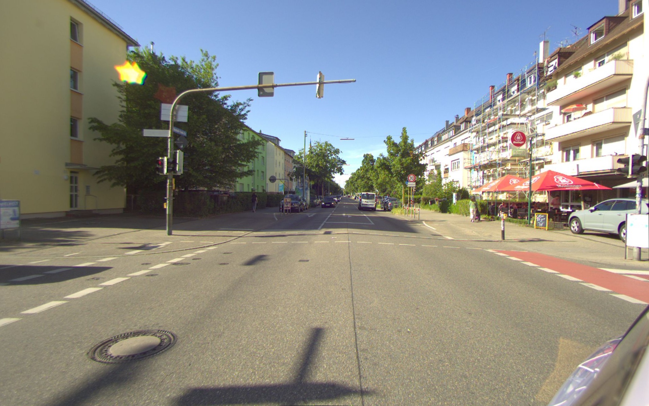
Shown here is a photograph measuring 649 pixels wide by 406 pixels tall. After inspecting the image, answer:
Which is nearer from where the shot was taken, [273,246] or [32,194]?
[273,246]

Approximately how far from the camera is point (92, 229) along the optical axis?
13.8m

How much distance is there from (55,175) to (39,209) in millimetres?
2024

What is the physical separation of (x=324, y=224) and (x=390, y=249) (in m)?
8.24

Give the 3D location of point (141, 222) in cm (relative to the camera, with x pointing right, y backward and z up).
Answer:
(-895, -1683, -111)

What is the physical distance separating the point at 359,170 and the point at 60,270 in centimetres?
6582

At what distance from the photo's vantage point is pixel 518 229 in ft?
51.5

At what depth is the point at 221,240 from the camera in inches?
456

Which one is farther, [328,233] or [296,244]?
[328,233]

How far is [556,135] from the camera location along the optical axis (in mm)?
25564

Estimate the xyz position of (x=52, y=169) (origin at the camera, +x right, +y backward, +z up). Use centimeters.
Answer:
(-1450, -1820, 154)

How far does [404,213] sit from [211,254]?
22230 mm

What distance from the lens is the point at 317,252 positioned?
28.5ft

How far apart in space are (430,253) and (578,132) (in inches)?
857

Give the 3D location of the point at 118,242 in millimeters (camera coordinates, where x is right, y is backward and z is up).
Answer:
(-6576, -10914, -1355)

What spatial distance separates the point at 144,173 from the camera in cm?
1942

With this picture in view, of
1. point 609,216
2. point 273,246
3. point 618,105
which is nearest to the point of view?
point 273,246

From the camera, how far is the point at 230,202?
84.1 feet

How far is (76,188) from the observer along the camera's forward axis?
66.2 ft

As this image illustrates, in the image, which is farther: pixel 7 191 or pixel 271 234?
pixel 7 191

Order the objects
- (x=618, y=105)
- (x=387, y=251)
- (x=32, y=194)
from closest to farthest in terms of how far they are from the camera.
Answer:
(x=387, y=251)
(x=32, y=194)
(x=618, y=105)

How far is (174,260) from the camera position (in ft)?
26.1

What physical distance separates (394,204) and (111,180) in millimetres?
23766
